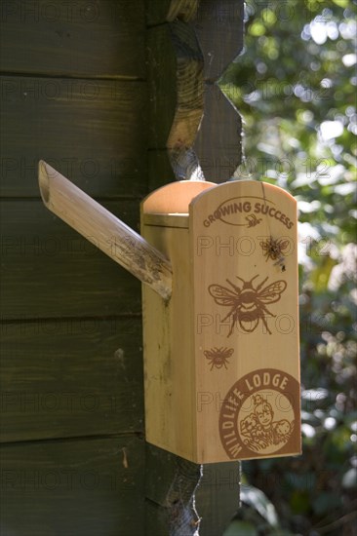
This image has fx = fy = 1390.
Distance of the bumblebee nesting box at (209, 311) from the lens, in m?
about 1.396 meters

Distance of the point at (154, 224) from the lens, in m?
about 1.490 meters

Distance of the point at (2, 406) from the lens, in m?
about 1.519 meters

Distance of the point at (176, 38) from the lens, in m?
about 1.506 meters

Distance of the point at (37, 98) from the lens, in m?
about 1.528 meters

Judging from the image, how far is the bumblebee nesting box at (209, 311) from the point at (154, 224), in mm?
about 141 millimeters

